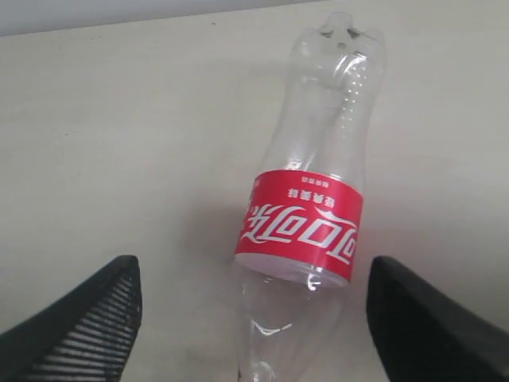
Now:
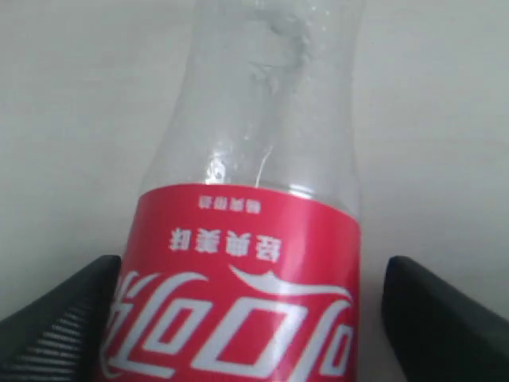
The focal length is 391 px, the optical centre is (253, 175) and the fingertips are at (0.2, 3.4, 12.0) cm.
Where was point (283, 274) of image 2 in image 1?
[334, 213]
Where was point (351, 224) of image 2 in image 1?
[360, 198]
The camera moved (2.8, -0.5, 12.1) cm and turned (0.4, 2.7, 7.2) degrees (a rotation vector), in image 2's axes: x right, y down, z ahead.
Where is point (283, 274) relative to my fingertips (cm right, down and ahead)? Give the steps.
In image 1: (334, 213)
Lens distortion: small
Without the rotation = (334, 213) rotated by (-0.4, -2.7, -7.2) degrees = (319, 206)
Disparity in y = 206 - 274 = -68 px
Pixels from centre = 206 - 175 = 31 px
Depth = (focal length · move down - pixels from centre · move ahead) / disparity = (391 · (-0.5) - 31 · 12.1) / (-68) = (-195.5 - 375.1) / (-68) = -570.6 / (-68) = 8.4 cm
Right of the camera = (x - centre x) · depth / focal length = (283 - 253) · 8.4 / 391 = 0.6 cm
Down from the camera = (y - centre y) · depth / focal length = (274 - 175) · 8.4 / 391 = 2.1 cm
From the fingertips = (right, down, depth) - fingertips = (0.6, 2.1, 8.4) - (0.2, 3.4, 12.0) = (0.4, -1.3, -3.6) cm
If I closed now, would that point be between the fingertips? no
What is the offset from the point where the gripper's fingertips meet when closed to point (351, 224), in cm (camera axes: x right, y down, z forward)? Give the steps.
In image 1: (360, 198)
Lens distortion: small
Without the rotation = (360, 198) rotated by (-0.4, -2.7, -7.2) degrees = (343, 188)
Disparity in y = 188 - 224 = -36 px
Pixels from centre = 188 - 175 = 13 px
Depth = (focal length · move down - pixels from centre · move ahead) / disparity = (391 · (-0.5) - 13 · 12.1) / (-36) = (-195.5 - 157.3) / (-36) = -352.8 / (-36) = 9.8 cm
Right of the camera = (x - centre x) · depth / focal length = (351 - 253) · 9.8 / 391 = 2.5 cm
Down from the camera = (y - centre y) · depth / focal length = (224 - 175) · 9.8 / 391 = 1.2 cm
From the fingertips = (right, down, depth) - fingertips = (2.5, 1.2, 9.8) - (0.2, 3.4, 12.0) = (2.3, -2.2, -2.2) cm
If I closed now, would that point be between the fingertips? no
